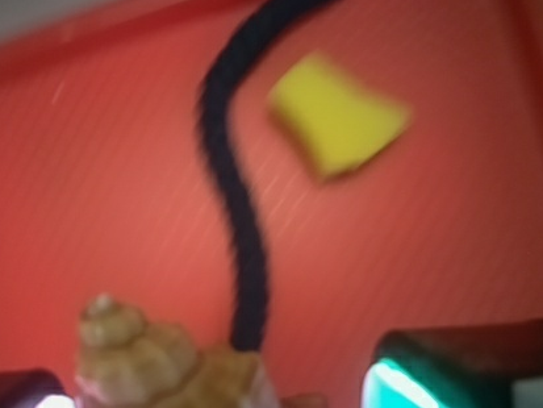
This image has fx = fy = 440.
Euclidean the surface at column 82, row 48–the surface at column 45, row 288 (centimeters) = 12.8
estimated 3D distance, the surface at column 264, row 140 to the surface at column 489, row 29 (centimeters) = 12.7
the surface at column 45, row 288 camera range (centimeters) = 21.3
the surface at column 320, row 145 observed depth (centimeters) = 20.7
